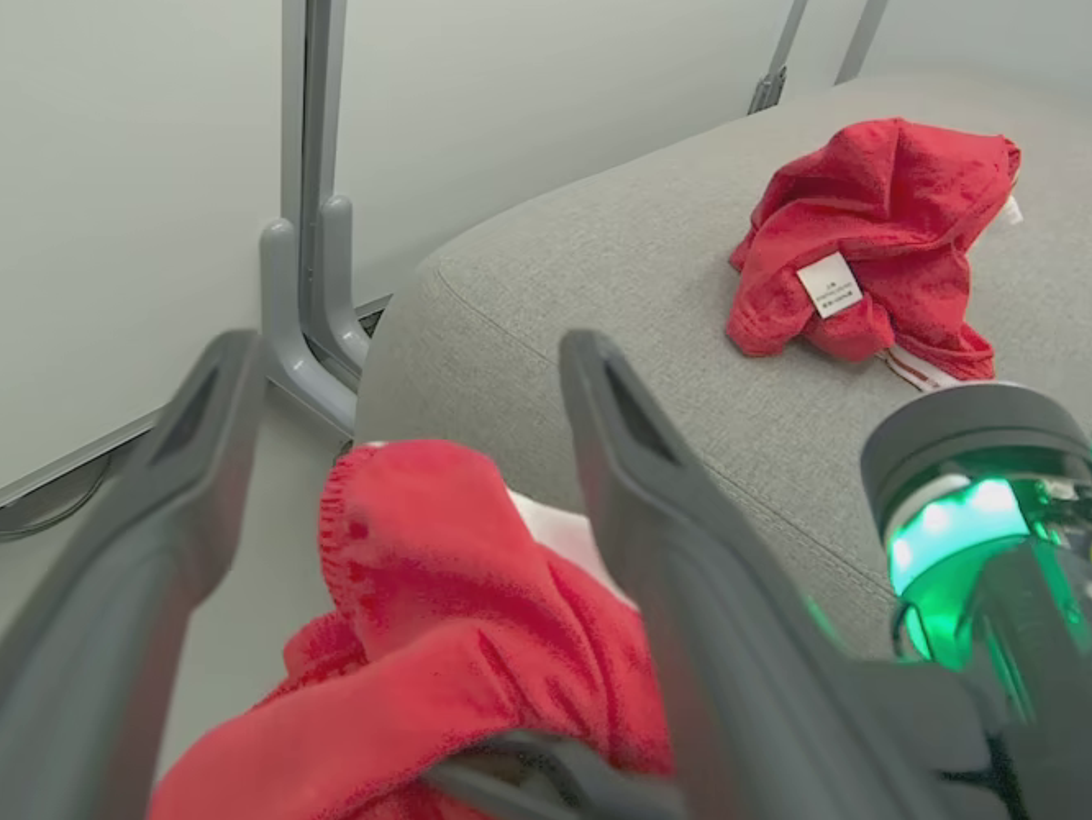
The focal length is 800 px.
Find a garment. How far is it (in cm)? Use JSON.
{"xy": [889, 200], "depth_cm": 44.3}
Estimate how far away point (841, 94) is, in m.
0.960
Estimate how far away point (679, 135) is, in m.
1.363
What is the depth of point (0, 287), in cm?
59.5
